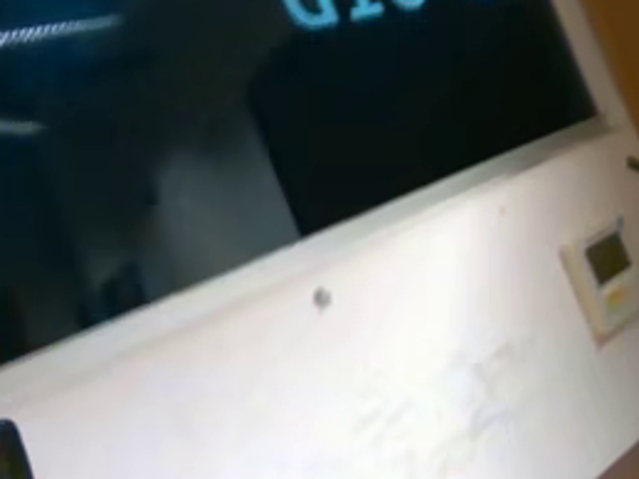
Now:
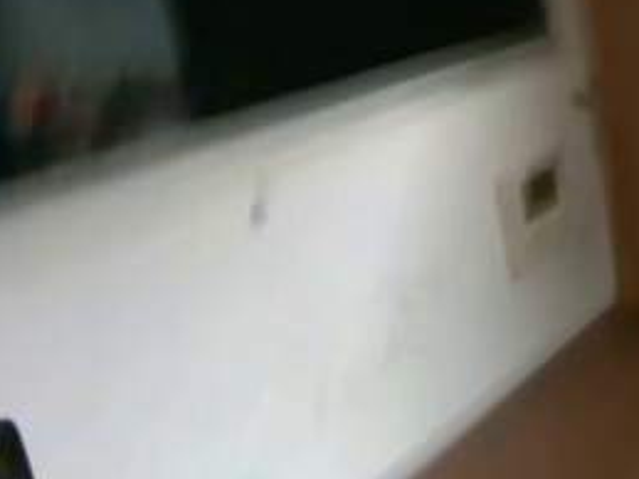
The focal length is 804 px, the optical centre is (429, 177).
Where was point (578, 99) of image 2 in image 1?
[637, 167]
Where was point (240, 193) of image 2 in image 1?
[304, 285]
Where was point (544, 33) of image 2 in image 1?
[590, 114]
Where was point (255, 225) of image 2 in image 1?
[320, 309]
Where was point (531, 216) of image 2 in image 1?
[603, 280]
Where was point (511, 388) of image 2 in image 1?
[619, 456]
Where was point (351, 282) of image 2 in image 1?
[425, 356]
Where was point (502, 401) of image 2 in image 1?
[608, 468]
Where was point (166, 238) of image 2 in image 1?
[243, 324]
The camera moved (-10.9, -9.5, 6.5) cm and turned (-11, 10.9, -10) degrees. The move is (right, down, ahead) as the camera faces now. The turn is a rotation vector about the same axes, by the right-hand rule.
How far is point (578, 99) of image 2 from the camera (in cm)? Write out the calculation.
Match in image 1: (637, 167)
Lens distortion: small
Corrected for the turn = (637, 167) rotated by (11, -10.9, 10) degrees = (494, 36)
Disparity in x = 494 - 578 = -84 px
Pixels from centre = 494 - 429 = 65 px
Depth = (focal length * move right - pixels from centre * move ahead) / disparity = (804 * (-10.9) - 65 * 6.5) / (-84) = (-8763.6 - 422.5) / (-84) = -9186.1 / (-84) = 109.4 cm
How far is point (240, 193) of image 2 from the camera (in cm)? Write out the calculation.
Match in image 1: (304, 285)
Lens distortion: small
Corrected for the turn = (304, 285) rotated by (11, -10.9, 10) degrees = (138, 94)
Disparity in x = 138 - 240 = -102 px
Pixels from centre = 138 - 429 = -291 px
Depth = (focal length * move right - pixels from centre * move ahead) / disparity = (804 * (-10.9) - (-291) * 6.5) / (-102) = (-8763.6 - (-1891.5)) / (-102) = -6872.1 / (-102) = 67.4 cm
